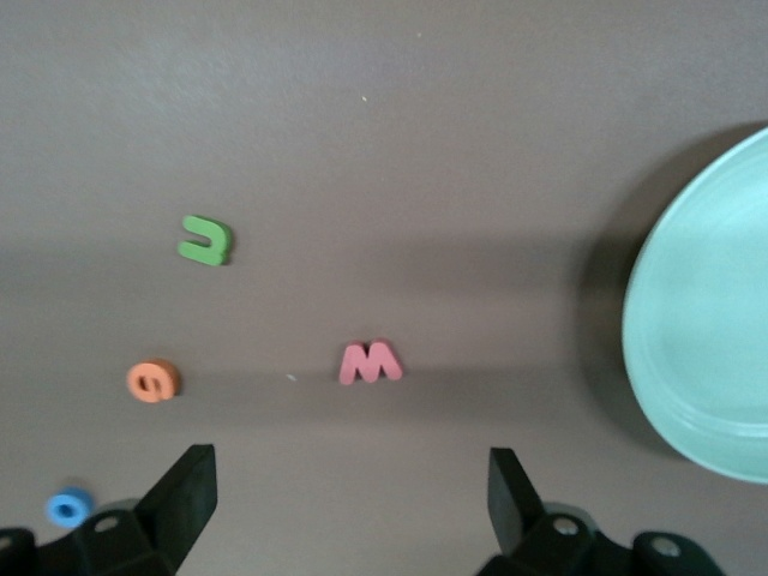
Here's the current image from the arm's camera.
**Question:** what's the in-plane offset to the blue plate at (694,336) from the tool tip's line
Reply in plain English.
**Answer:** The offset is 182 mm right and 23 mm up.

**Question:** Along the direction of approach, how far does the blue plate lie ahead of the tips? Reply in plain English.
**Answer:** 93 mm.

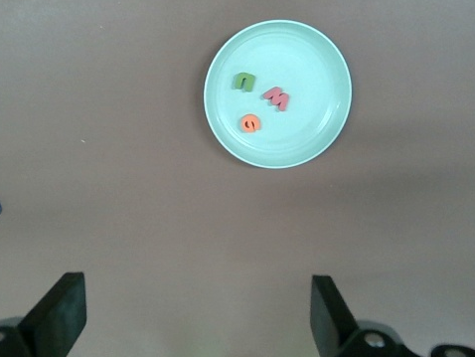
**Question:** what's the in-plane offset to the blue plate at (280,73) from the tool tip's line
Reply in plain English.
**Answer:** The offset is 88 mm right and 113 mm up.

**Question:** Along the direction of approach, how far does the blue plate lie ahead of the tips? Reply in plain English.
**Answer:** 377 mm.

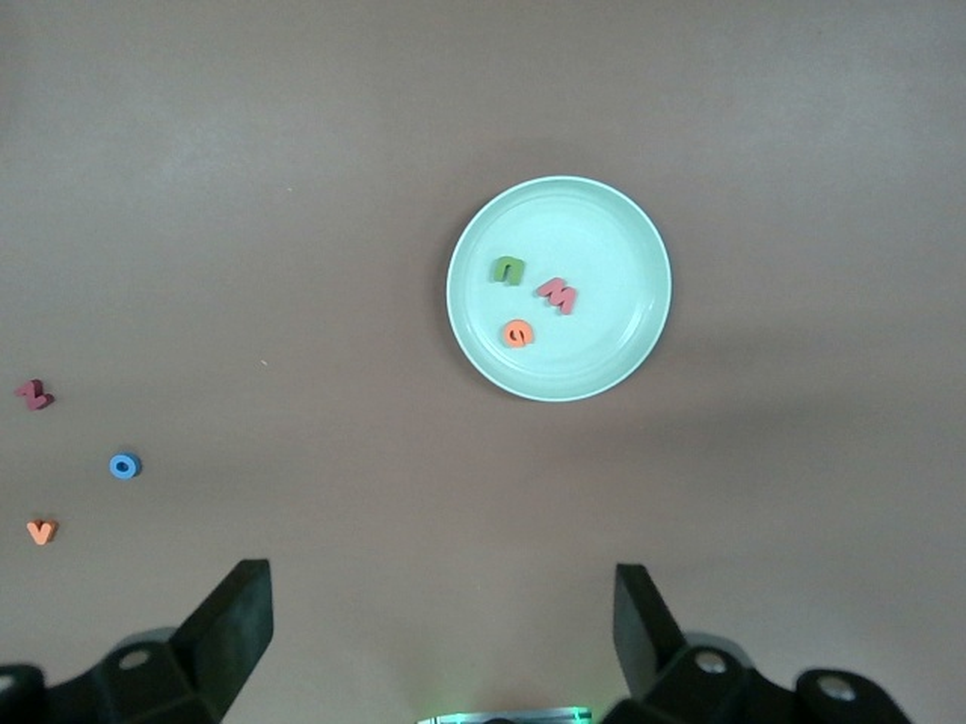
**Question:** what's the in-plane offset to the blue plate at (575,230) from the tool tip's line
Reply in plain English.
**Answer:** The offset is 93 mm right and 137 mm up.

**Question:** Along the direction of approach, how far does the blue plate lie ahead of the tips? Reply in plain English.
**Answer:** 372 mm.

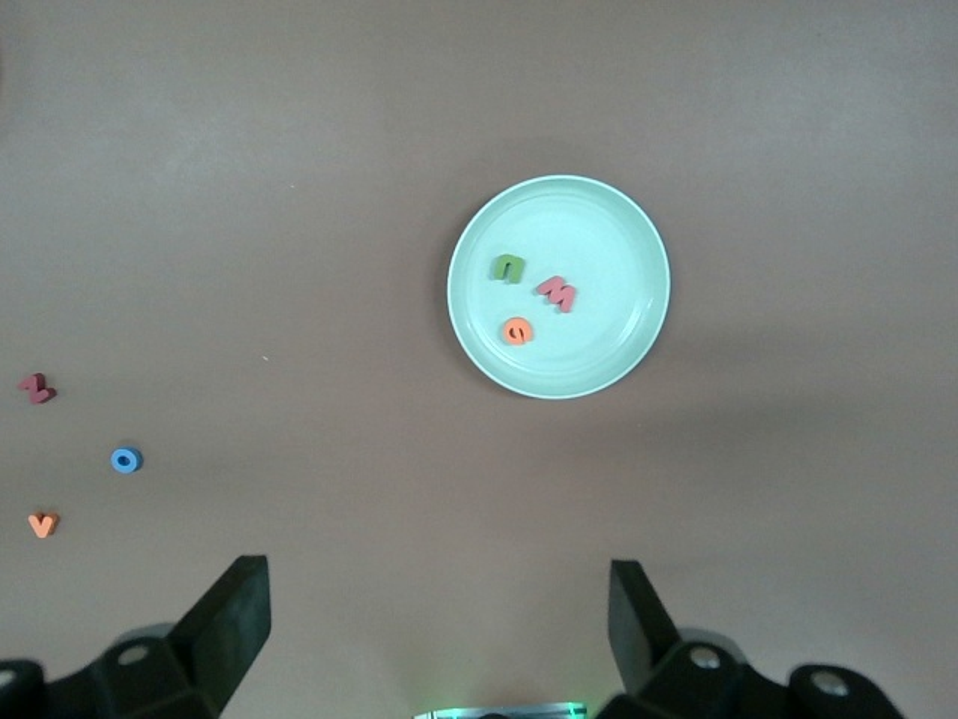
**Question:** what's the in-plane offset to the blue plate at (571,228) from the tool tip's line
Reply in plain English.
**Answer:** The offset is 93 mm right and 137 mm up.

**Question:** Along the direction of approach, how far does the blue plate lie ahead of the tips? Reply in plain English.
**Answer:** 372 mm.

